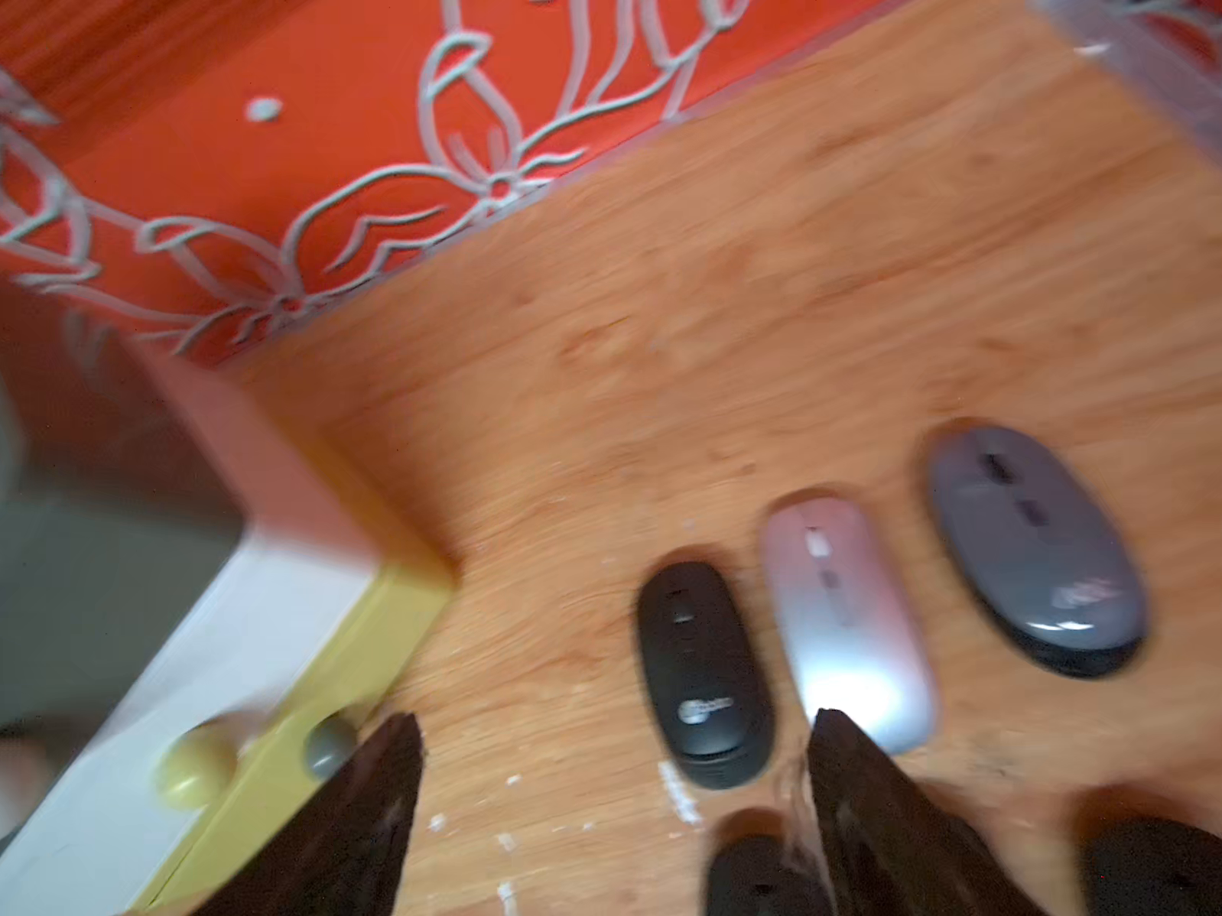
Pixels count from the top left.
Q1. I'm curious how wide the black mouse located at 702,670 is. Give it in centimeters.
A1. 5.6 cm

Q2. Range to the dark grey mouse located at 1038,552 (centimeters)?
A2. 21.9 cm

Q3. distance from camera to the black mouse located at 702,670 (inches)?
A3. 9.7 in

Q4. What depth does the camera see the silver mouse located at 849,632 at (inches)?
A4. 9.4 in

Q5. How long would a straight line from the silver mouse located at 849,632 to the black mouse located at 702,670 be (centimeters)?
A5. 7.1 cm

